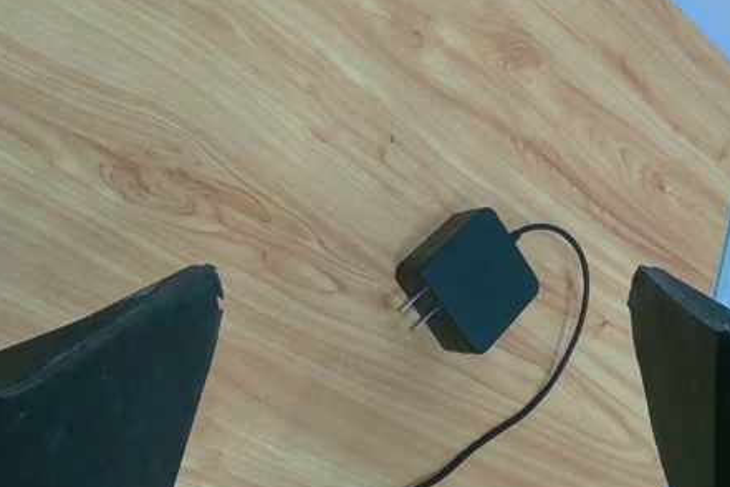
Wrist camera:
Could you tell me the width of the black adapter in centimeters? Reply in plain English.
Just about 6.9 centimeters.
